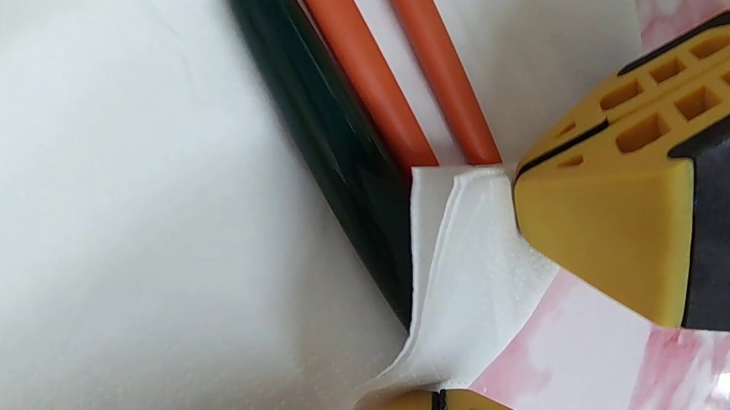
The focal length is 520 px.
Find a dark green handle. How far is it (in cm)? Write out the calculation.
Pixel: (354, 168)
Edge pixels: (306, 160), (372, 122)
Apparent size = √((372 − 306)² + (160 − 122)²) = 76 px
Physical size ≈ 1.3 cm
Depth = focal length × physical size / apparent size = 520 × 1.3 / 76 = 8.9 cm
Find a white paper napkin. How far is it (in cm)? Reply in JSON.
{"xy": [172, 311], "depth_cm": 7.0}
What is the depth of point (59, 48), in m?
0.06
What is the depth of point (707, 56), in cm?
10.0
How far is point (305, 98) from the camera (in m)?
0.08
